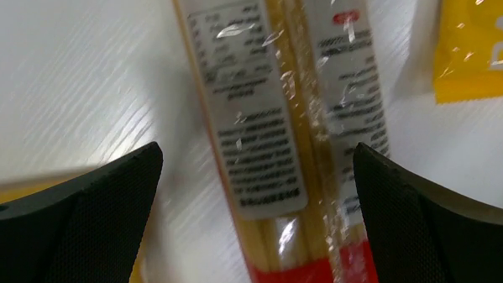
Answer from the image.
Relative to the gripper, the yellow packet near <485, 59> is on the right.
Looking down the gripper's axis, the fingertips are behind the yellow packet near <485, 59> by 34 millimetres.
